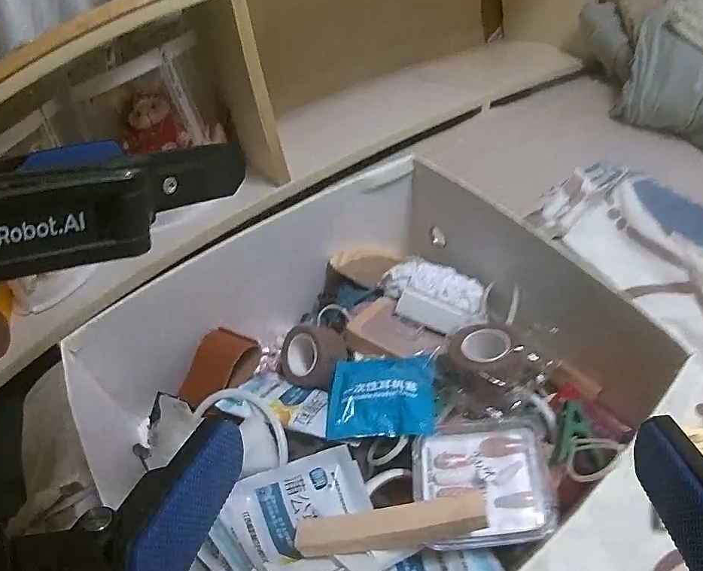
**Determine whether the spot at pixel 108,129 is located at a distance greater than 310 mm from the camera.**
Yes.

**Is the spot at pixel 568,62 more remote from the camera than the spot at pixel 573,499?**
Yes.

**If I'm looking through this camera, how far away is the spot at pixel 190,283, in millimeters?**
Approximately 310 mm.

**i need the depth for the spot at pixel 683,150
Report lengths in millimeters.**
Approximately 556 mm.

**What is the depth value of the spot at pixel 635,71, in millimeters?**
Approximately 562 mm.

